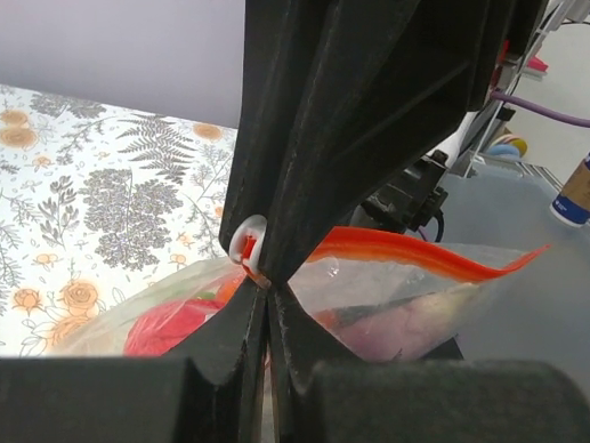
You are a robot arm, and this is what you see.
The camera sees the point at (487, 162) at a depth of 87.9 cm.
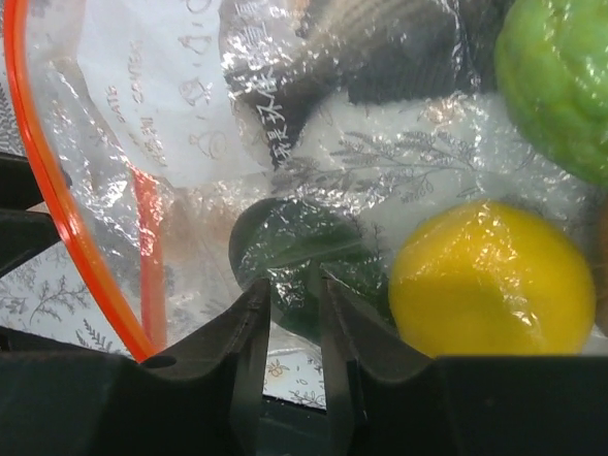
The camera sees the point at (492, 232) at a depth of 14.0 cm.
